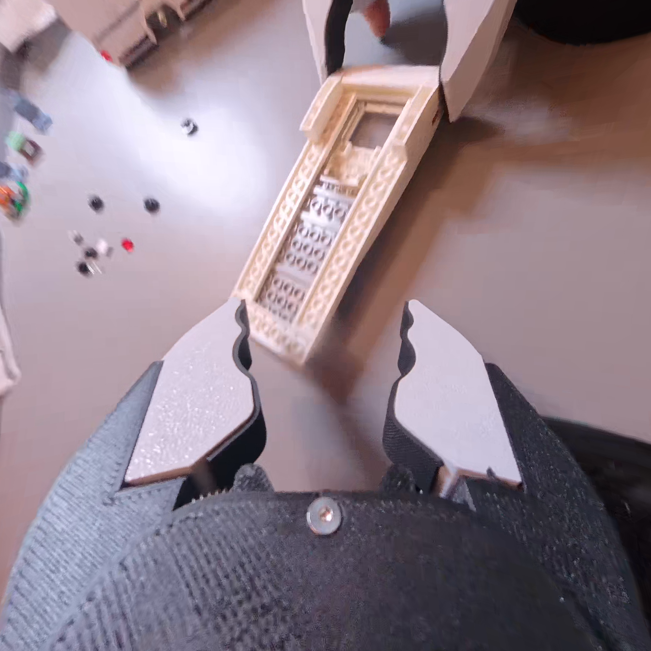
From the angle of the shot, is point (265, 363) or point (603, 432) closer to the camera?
point (603, 432)

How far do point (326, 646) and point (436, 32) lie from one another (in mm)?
255

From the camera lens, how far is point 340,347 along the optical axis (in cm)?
15.8

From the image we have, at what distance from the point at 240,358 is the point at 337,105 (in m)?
0.154

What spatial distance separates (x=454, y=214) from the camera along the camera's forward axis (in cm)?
14.9

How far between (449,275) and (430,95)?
8.2cm

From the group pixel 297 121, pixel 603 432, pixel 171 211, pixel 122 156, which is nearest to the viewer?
pixel 603 432

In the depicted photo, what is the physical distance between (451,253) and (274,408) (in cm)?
12.8

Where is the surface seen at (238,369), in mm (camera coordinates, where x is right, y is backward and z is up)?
(-26, -86, -13)

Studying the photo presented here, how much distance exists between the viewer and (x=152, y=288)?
201 millimetres

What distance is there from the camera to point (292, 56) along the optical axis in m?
0.191

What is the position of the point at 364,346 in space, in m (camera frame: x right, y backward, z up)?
(0.021, -0.154, -0.011)

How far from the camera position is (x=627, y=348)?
0.398 ft

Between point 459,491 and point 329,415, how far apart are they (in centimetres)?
9.9

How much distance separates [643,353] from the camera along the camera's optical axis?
0.393 ft

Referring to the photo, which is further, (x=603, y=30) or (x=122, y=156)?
(x=122, y=156)

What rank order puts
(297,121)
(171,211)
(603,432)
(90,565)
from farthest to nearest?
(171,211) → (297,121) → (603,432) → (90,565)

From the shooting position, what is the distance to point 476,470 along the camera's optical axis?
61 millimetres

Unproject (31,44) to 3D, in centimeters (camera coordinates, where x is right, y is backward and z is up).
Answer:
(-29.5, -28.2, 28.2)

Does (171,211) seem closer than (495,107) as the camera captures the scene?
No

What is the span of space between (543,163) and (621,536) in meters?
0.158

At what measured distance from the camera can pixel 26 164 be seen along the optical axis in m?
0.260

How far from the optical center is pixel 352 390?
0.503 feet
